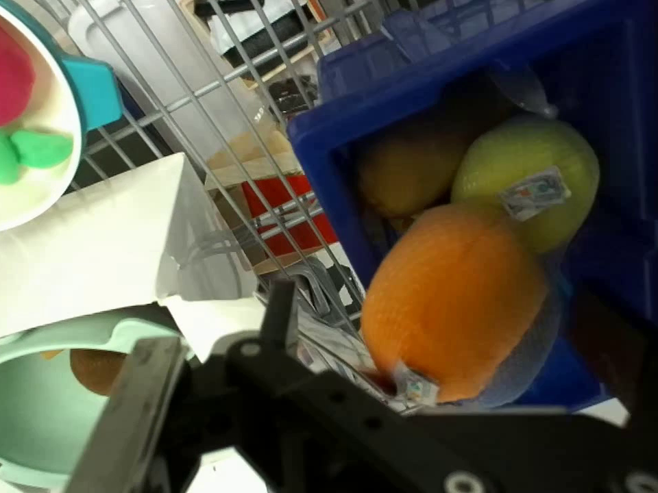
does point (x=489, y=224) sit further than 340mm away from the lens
Nope.
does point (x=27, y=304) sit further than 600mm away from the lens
Nope.
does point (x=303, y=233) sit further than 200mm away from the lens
Yep.
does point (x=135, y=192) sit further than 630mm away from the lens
Nope.
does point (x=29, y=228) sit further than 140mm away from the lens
Yep.
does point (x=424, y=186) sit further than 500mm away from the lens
Nope.
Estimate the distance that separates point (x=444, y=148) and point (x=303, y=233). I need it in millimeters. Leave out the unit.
182
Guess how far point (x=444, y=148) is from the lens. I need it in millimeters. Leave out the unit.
218
